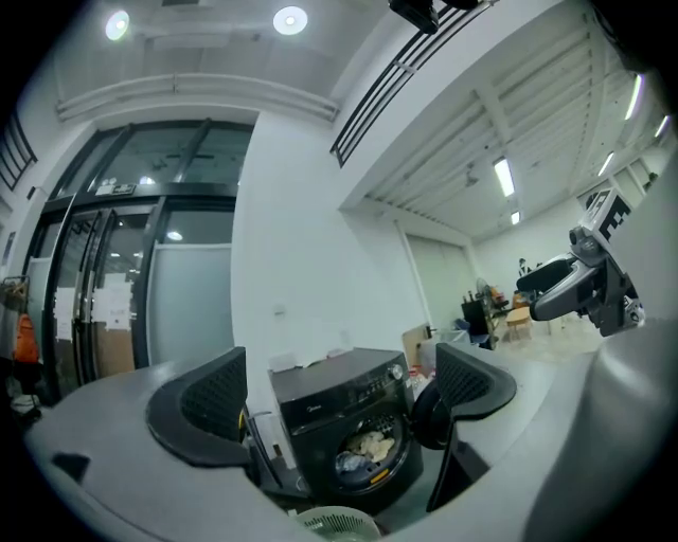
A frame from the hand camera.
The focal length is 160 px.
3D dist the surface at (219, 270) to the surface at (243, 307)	61 cm.
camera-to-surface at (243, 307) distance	111 cm.
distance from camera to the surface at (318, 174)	206 cm.
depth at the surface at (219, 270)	138 cm.
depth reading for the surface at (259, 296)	121 cm.
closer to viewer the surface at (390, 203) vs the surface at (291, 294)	The surface at (291, 294).
